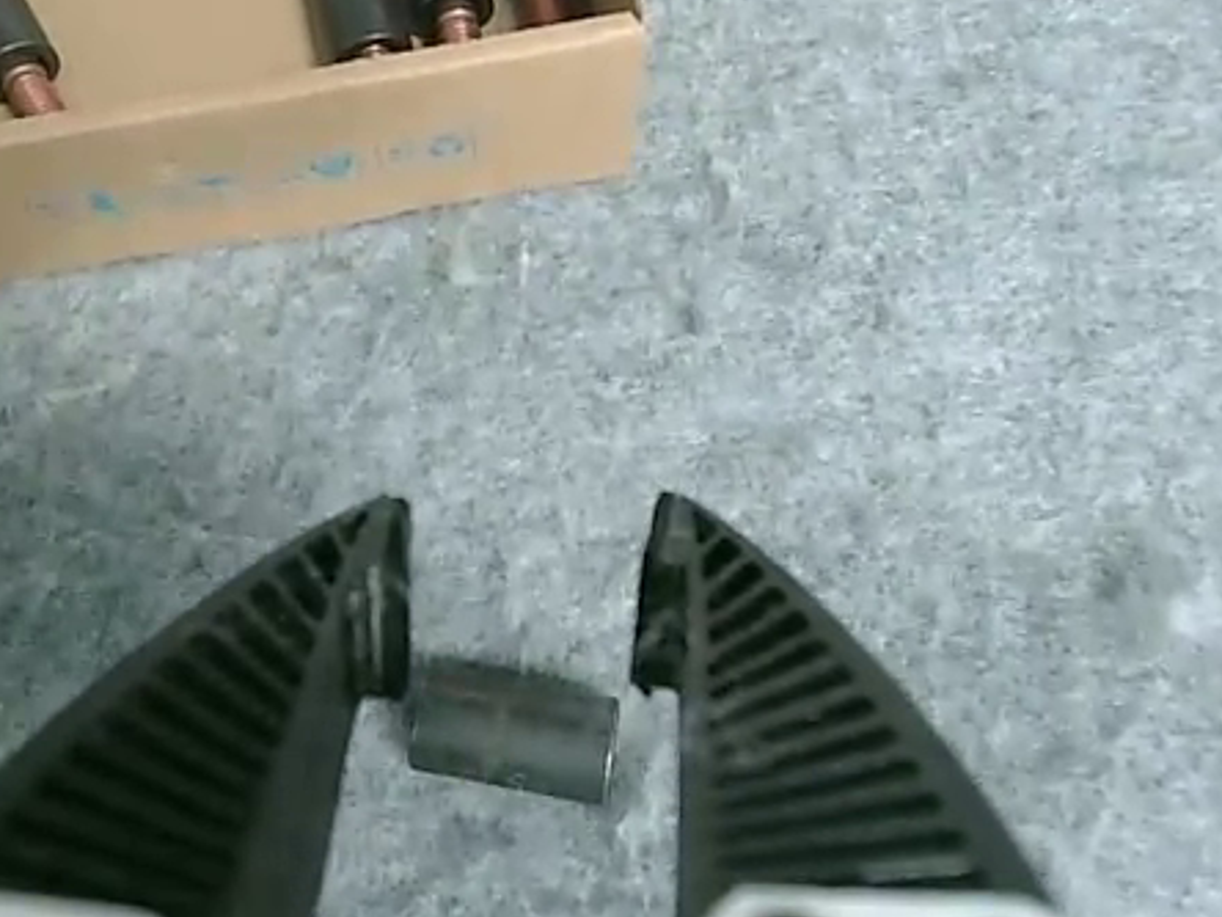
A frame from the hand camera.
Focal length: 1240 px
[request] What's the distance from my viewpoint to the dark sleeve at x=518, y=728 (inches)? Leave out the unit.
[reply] 8.2
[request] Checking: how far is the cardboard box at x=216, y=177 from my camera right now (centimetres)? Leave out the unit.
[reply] 23.6
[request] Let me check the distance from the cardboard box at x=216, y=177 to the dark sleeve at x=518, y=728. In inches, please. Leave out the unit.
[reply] 4.5
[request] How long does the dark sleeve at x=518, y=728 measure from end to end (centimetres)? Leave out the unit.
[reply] 3.6
